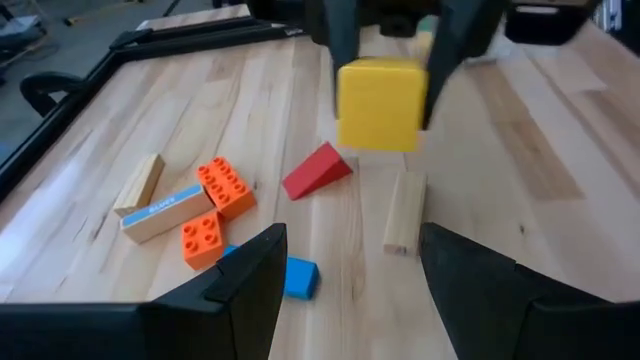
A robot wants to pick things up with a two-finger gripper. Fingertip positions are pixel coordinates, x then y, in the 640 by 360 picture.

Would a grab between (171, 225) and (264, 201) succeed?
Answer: No

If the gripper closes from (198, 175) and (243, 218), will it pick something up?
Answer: Yes

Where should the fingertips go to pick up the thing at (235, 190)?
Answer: [[175, 240], [257, 183]]

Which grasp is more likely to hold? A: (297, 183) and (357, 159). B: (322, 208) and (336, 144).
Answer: B

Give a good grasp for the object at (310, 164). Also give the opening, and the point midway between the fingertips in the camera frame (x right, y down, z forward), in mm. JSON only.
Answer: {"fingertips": [[309, 152], [335, 198]], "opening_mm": 67, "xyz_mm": [-1, -8, 304]}

